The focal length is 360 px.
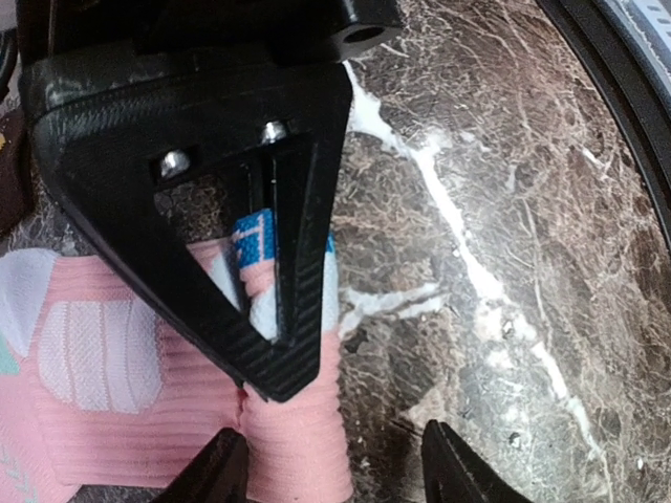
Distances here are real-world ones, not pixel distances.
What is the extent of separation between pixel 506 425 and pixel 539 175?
91 millimetres

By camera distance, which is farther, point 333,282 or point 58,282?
point 58,282

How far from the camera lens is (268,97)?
0.06 metres

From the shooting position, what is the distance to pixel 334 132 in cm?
7.6

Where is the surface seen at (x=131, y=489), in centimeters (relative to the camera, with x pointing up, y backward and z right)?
(-9.3, -10.6, -7.7)

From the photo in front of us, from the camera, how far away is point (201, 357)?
0.349ft

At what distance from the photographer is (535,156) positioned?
0.12 m

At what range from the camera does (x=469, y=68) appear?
0.13 metres

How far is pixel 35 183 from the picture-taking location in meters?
0.13

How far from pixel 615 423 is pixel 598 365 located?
2.8 cm

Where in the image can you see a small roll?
[298,445]

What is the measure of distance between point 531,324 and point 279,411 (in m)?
0.09

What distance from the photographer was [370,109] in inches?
4.94

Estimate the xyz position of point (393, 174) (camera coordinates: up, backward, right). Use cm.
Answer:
(2.7, -12.0, 2.3)

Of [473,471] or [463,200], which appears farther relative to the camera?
[463,200]

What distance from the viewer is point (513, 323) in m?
0.11

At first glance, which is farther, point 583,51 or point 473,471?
point 583,51

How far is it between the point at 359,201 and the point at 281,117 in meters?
0.06
